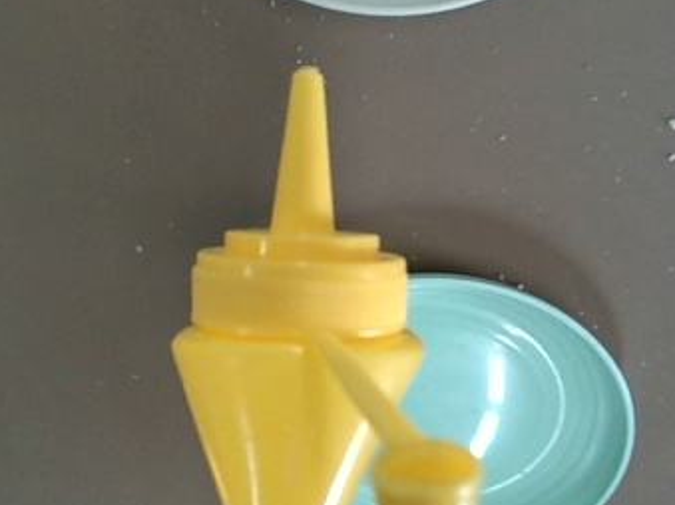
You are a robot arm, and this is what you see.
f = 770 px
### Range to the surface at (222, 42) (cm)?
31.9 centimeters.

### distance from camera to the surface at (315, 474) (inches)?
5.0 inches.

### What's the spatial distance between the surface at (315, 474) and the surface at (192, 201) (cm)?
24.5 centimeters.

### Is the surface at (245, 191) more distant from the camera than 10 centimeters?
Yes.

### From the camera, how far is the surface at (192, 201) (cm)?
35.6 centimeters.

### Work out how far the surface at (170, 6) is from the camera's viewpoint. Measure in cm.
31.4 centimeters.

